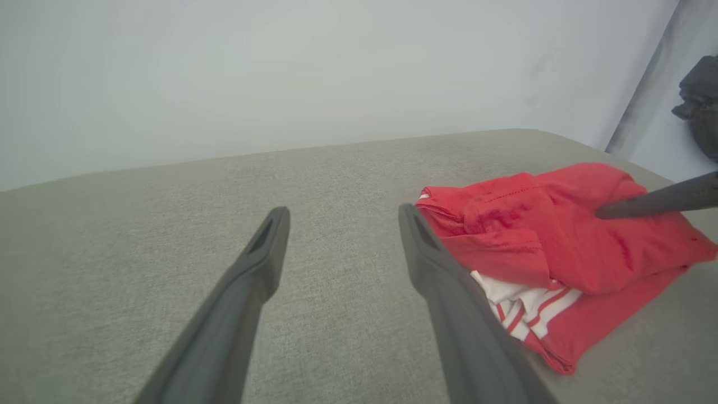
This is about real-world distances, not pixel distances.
Between the spot at pixel (x=207, y=311) and the spot at pixel (x=125, y=292), what's the distance?
Answer: Around 214 mm.
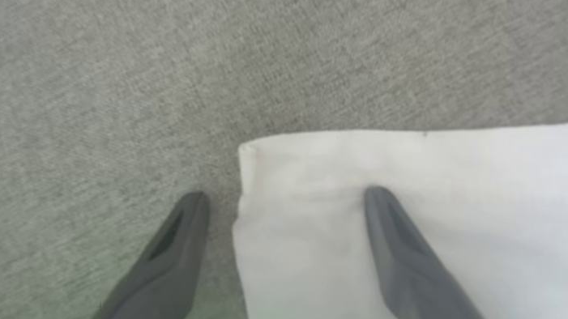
Between the spot at pixel (x=200, y=39) and the spot at pixel (x=370, y=82), what's the distance?
Answer: Around 48 mm.
